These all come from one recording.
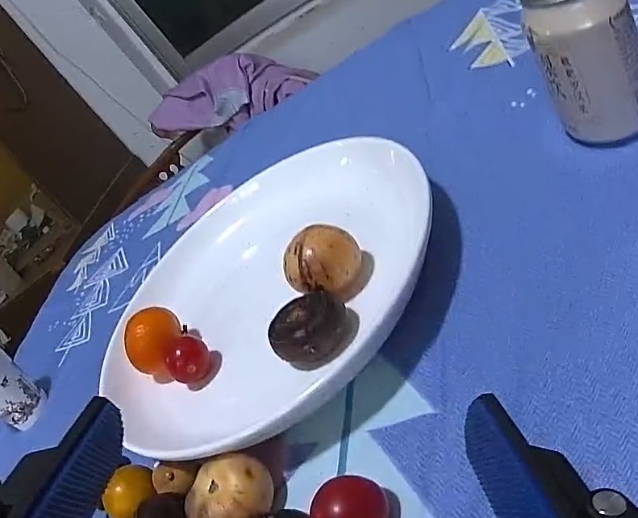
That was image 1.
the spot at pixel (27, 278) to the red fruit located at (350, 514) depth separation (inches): 44.0
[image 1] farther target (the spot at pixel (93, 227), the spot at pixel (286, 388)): spot at pixel (93, 227)
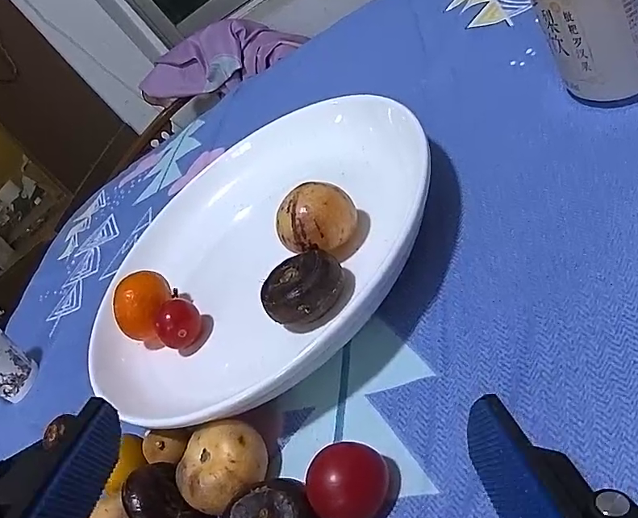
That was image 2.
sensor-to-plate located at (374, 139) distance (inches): 12.3
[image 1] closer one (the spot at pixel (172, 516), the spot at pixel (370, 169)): spot at pixel (172, 516)
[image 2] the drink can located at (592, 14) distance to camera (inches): 7.7
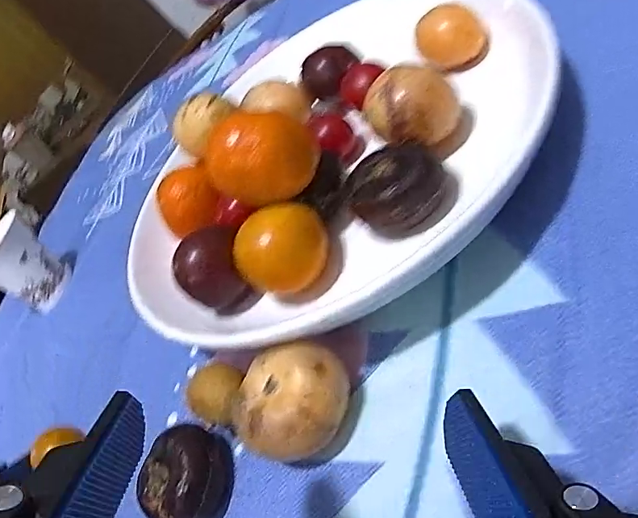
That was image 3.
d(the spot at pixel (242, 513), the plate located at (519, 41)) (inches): 9.4
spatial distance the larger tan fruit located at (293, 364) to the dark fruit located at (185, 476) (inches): 2.6
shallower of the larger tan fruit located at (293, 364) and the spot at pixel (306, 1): larger tan fruit located at (293, 364)
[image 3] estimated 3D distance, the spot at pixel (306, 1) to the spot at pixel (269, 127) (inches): 14.0
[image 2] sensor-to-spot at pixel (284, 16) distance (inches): 51.8
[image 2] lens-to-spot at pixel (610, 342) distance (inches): 6.3
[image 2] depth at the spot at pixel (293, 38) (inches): 41.5
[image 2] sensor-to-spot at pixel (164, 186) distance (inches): 21.7
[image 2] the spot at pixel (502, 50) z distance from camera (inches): 13.0
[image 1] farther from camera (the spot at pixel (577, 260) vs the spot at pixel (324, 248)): spot at pixel (324, 248)
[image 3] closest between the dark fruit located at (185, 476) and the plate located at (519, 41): dark fruit
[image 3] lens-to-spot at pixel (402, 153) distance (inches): 7.7
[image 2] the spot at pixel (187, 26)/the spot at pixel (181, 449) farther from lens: spot at pixel (187, 26)
